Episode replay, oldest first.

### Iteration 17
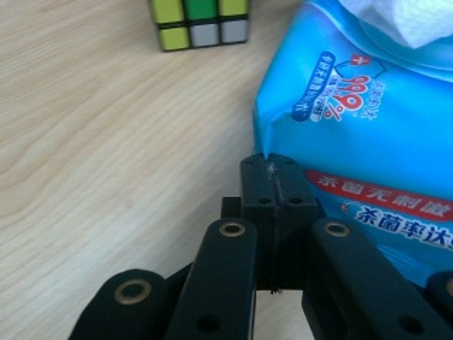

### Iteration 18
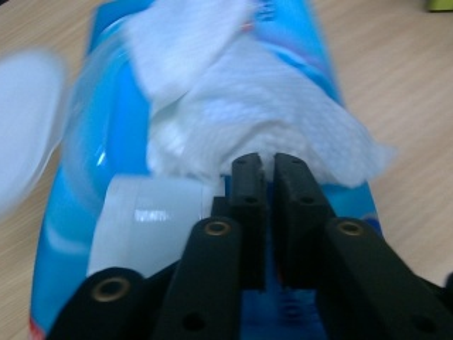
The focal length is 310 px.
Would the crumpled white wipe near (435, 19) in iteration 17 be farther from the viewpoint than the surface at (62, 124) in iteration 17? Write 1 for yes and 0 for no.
0

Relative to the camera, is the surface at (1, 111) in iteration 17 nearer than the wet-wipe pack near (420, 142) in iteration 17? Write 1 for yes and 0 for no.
0

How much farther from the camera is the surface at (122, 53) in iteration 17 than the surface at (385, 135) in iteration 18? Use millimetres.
31 millimeters

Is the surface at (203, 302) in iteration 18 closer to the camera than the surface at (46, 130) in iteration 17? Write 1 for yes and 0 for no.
1

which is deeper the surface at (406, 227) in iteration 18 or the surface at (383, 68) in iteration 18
the surface at (383, 68) in iteration 18

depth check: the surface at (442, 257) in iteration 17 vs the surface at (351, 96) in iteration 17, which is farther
the surface at (351, 96) in iteration 17

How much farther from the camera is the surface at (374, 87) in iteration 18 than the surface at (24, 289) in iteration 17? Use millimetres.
52 millimeters

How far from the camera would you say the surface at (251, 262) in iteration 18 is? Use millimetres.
77 millimeters

